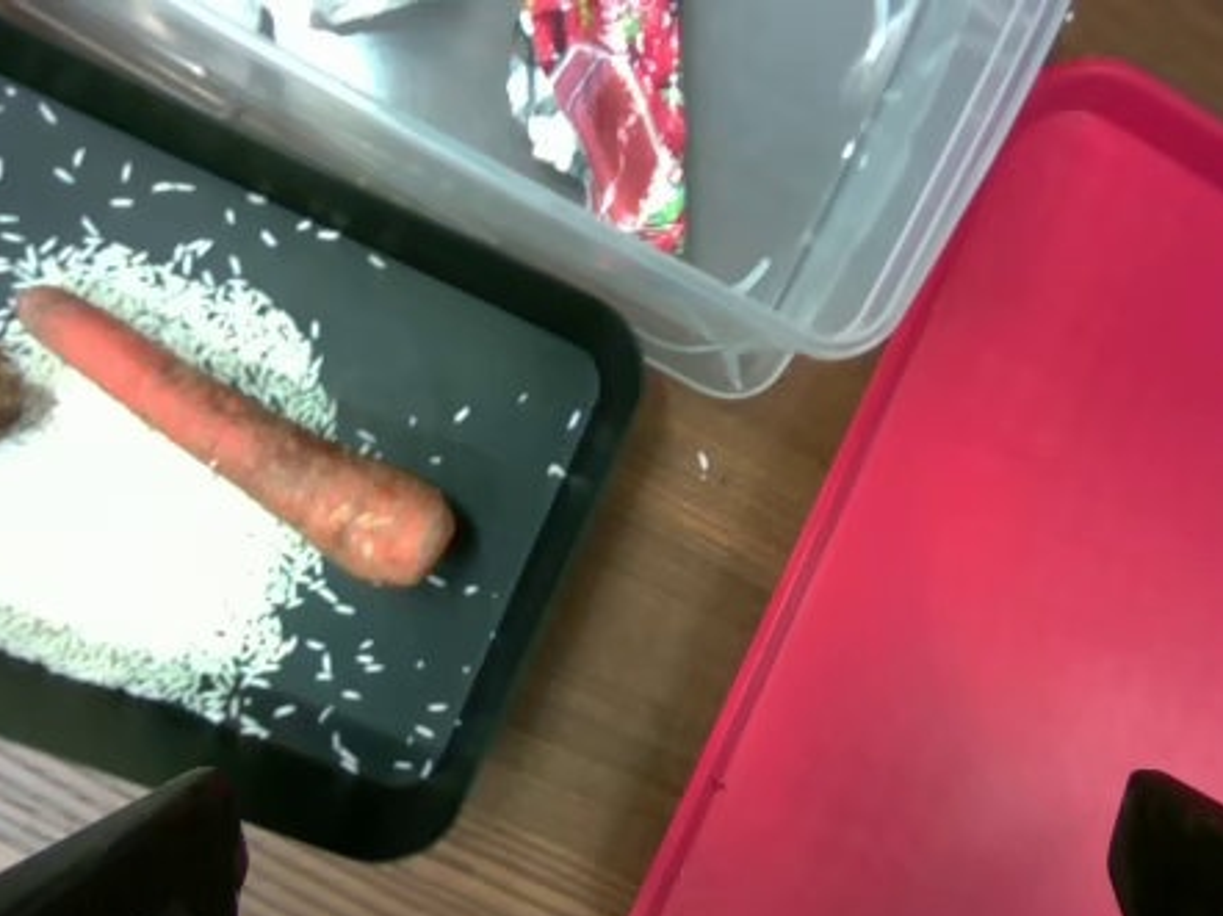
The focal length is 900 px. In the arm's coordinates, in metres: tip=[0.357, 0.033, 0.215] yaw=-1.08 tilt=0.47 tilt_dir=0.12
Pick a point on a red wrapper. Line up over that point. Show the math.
Red wrapper: at (610, 101)
Going straight down, the gripper lands at: (570, 587)
Error right in the picture ~ 0.011 m
Error up in the picture ~ 0.161 m
Picture right, in the arm's axes = (cos(yaw), sin(yaw)) = (cos(-1.08), sin(-1.08)) = (0.471, -0.882)
Picture up, in the arm's axes = (-sin(yaw), cos(yaw)) = (0.882, 0.471)
Move = error right * picture right + error up * picture up = 0.011 * (0.471, -0.882) + 0.161 * (0.882, 0.471) = (0.147, 0.066) m
Goal = tip + move = (0.357, 0.033) + (0.147, 0.066) = (0.504, 0.099) m
Length of the move = sqrt(0.147**2 + 0.066**2) = 0.161 m
Lined up to begin with (within 0.02 m)? 0.161 >= 0.02, so no
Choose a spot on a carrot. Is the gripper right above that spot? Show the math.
Carrot: at (242, 438)
Going straight down, the gripper lands at: (570, 587)
Error right in the picture ~ -0.099 m
Error up in the picture ~ 0.047 m
Picture right, in the arm's axes = (cos(yaw), sin(yaw)) = (cos(-1.08), sin(-1.08)) = (0.471, -0.882)
Picture up, in the arm's axes = (-sin(yaw), cos(yaw)) = (0.882, 0.471)
Move = error right * picture right + error up * picture up = -0.099 * (0.471, -0.882) + 0.047 * (0.882, 0.471) = (-0.005, 0.109) m
Goal = tip + move = (0.357, 0.033) + (-0.005, 0.109) = (0.352, 0.142) m
Length of the move = sqrt((-0.005)**2 + 0.109**2) = 0.109 m
Lined up (within 0.02 m)? 0.109 >= 0.02, so no
